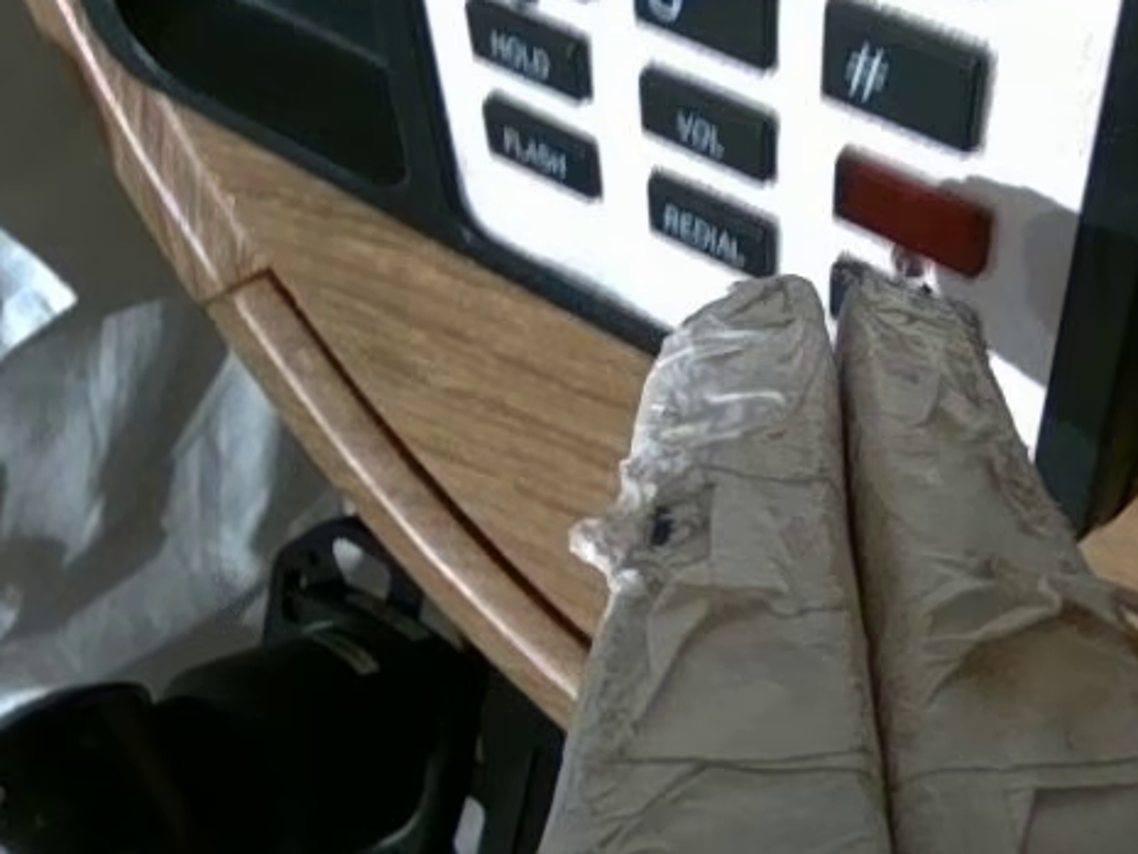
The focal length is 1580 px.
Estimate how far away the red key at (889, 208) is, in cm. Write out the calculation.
Physical span ~ 1.5 cm
Edge pixels: (836, 186), (989, 251)
Span in pixels = sqrt((989 - 836)**2 + (251 - 186)**2) = 166 px
Distance = focal length * physical span / span in pixels = 1580 * 1.5 / 166 = 14.3 cm
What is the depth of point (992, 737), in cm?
8.5
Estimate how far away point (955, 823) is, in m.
0.081
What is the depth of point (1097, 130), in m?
0.121
